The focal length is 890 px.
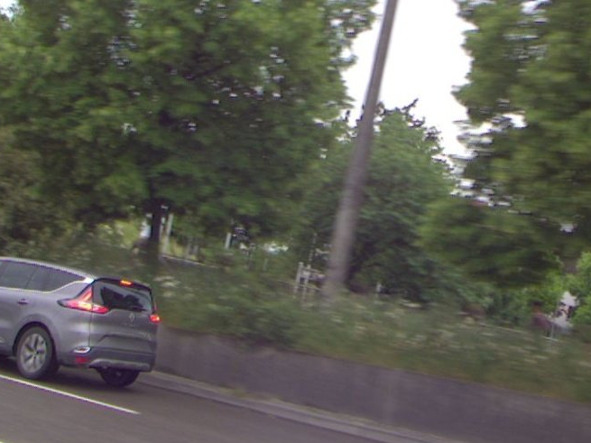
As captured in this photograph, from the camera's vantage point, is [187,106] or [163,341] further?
[187,106]

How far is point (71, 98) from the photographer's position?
1690 centimetres

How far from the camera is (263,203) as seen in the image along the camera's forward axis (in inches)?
691

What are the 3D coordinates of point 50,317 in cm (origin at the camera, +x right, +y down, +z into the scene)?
(-341, 129, 1243)

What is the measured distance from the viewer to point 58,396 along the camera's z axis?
11.1 meters

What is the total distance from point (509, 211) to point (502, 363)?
2496mm

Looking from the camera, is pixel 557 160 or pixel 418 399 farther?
pixel 418 399

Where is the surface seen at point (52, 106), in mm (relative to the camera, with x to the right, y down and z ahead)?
(-4483, -2011, 16746)

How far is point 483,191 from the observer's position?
1462 cm

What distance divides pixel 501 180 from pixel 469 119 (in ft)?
7.57

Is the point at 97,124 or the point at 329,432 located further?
the point at 97,124

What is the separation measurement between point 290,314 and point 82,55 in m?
6.34

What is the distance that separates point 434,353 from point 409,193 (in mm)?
8889

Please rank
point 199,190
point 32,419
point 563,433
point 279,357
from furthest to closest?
1. point 199,190
2. point 279,357
3. point 563,433
4. point 32,419

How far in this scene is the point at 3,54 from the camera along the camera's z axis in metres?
16.3

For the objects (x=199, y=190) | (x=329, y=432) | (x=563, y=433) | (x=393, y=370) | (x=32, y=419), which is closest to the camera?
(x=32, y=419)

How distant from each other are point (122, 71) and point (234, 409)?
6768 millimetres

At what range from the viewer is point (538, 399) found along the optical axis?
473 inches

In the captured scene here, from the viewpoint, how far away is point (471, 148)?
47.8 feet

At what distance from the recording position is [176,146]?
17752 millimetres

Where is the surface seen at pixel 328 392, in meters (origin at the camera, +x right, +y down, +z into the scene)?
(0.53, 2.60, 13.80)

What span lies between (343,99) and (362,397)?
288 inches

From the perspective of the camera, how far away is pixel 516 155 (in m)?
14.1
